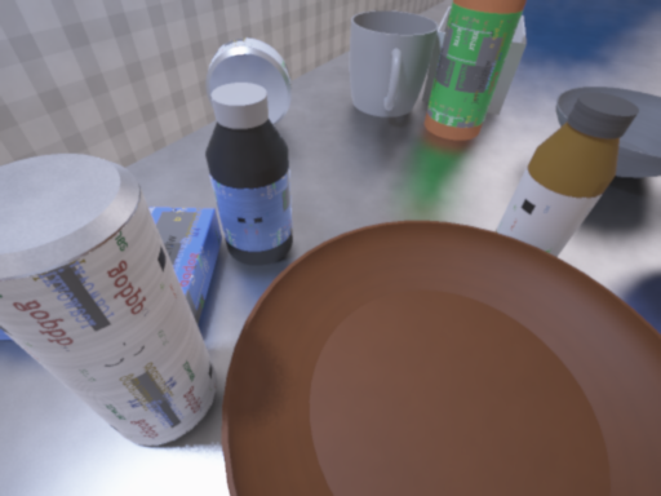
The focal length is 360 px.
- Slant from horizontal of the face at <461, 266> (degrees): 31
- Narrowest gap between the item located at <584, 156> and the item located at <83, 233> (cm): 21.4
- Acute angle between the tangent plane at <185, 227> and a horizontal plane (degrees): 0
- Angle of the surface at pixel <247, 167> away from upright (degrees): 26
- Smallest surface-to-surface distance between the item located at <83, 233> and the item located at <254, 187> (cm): 7.2
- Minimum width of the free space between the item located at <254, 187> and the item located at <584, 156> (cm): 15.5
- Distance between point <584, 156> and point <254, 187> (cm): 19.0
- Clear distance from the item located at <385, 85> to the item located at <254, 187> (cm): 18.8
